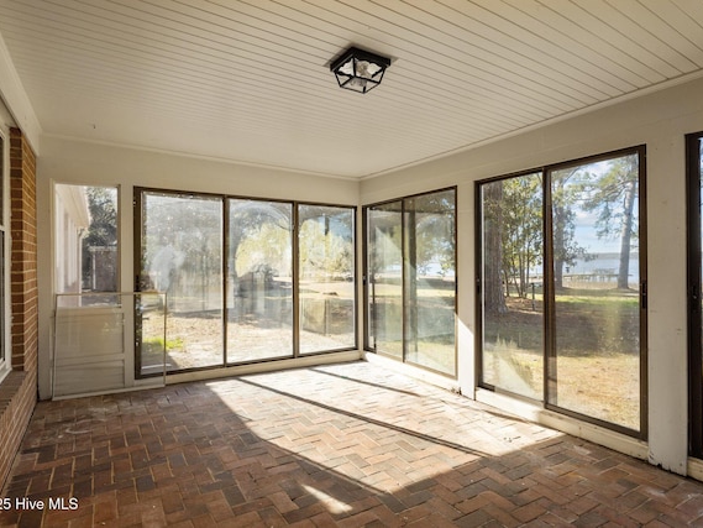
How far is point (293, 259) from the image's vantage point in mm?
5794

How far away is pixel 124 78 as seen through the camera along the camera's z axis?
2.89m

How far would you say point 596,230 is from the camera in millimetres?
3380

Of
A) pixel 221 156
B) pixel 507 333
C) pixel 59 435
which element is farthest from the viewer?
pixel 221 156

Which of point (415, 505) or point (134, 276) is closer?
point (415, 505)

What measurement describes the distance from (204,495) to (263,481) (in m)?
0.36

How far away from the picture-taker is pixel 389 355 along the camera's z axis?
5.75 m

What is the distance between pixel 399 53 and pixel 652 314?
8.39 feet

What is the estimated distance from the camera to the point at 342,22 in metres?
2.21

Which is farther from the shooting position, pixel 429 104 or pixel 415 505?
pixel 429 104

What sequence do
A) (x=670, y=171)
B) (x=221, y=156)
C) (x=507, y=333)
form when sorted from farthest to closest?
1. (x=221, y=156)
2. (x=507, y=333)
3. (x=670, y=171)

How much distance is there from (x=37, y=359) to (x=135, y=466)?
7.09 feet

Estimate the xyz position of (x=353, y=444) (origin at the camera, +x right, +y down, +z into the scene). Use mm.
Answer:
(22, 1418, 3270)

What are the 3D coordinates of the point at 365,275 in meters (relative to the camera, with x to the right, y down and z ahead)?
(0.21, 0.17, 6.23)

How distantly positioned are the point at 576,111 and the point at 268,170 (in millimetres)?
3623

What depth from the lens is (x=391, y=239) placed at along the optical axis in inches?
227

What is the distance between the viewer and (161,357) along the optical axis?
16.0 feet

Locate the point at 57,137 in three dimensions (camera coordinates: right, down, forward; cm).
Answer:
(-299, -128, 430)

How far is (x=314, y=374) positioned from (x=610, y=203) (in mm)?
3799

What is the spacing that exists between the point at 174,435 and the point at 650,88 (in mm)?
4527

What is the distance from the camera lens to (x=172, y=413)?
395 centimetres

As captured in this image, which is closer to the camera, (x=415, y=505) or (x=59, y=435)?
(x=415, y=505)

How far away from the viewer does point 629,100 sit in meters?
3.13
